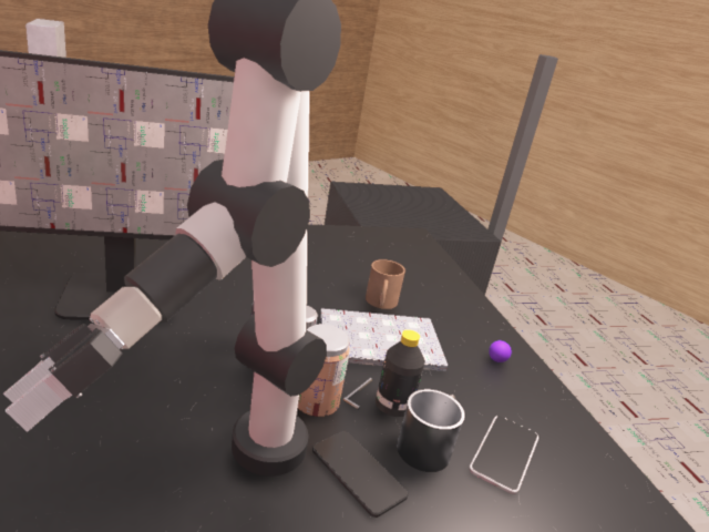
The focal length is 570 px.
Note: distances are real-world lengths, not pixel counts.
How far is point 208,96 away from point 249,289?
44.0 centimetres

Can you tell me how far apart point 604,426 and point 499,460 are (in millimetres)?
1894

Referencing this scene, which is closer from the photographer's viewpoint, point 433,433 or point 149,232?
point 433,433

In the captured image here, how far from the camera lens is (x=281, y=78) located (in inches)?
19.87

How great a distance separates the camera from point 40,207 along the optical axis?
100.8 centimetres

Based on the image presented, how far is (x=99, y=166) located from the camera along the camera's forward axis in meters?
0.996

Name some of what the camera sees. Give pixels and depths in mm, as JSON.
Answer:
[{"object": "phone", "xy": [360, 473], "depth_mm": 823}, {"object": "jar", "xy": [330, 376], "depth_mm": 884}, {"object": "mug", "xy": [383, 284], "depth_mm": 1220}]

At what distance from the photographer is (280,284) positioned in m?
0.661

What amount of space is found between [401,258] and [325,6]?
104.7 cm

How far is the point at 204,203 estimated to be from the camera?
552mm

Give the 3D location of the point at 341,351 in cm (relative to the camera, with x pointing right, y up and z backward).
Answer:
(-2.1, -13.3, -87.6)

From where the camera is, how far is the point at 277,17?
47.8 centimetres

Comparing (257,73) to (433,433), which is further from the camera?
(433,433)

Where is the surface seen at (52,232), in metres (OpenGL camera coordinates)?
(-0.569, 0.064, -1.035)

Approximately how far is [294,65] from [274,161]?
3.51 inches

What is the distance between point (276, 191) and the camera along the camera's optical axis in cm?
52.8

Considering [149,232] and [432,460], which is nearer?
[432,460]

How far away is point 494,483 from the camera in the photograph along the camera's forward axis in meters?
0.858
